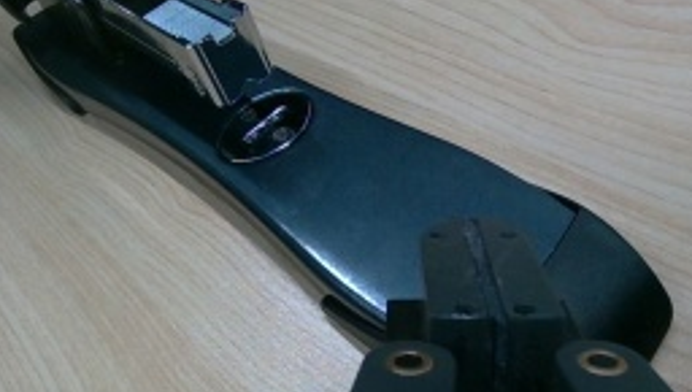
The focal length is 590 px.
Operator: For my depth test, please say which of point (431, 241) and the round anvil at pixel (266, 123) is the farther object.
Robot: Looks like the round anvil at pixel (266, 123).
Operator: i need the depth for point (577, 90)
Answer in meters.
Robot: I'd say 0.163 meters.
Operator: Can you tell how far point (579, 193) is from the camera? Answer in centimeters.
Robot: Approximately 14.0 centimeters.
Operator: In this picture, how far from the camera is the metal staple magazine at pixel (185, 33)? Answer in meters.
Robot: I'd say 0.147 meters.
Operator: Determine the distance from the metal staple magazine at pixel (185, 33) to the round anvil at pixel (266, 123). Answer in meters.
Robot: roughly 0.030 meters
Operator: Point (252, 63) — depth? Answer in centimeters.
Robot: It's 15.1 centimeters away.
